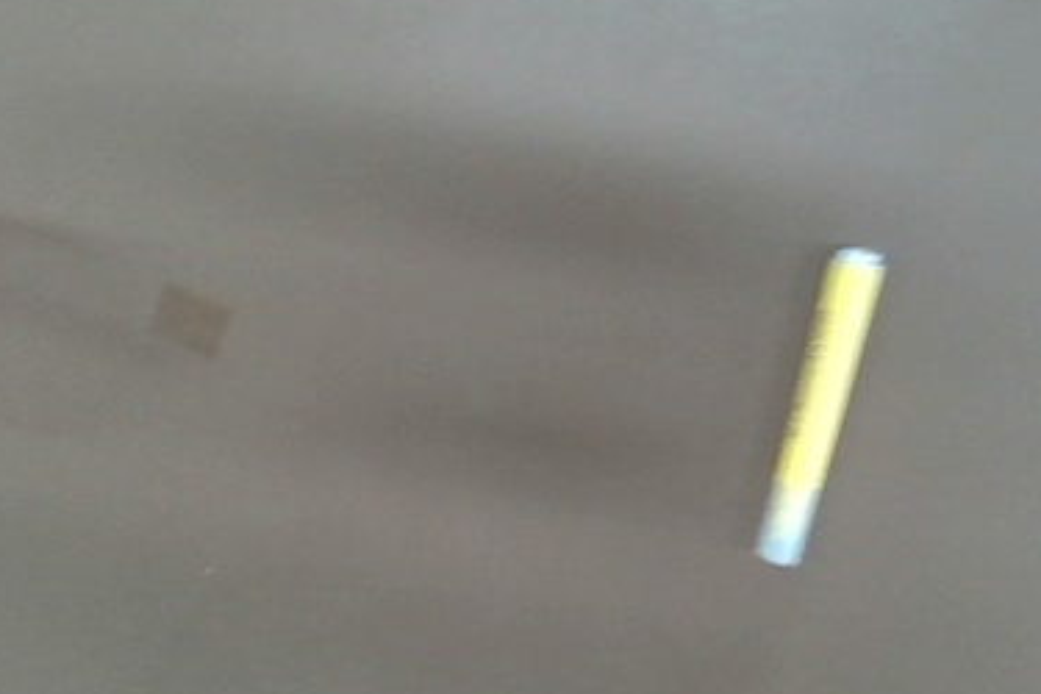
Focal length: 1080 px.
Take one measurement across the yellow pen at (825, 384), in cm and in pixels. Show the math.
Real size ≈ 13.8 cm
Endpoints: (781, 566), (860, 248)
Size in pixels = √((860 - 781)² + (566 - 248)²) = 328 px
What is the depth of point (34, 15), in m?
0.410
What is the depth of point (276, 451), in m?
0.461
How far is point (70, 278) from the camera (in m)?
0.443
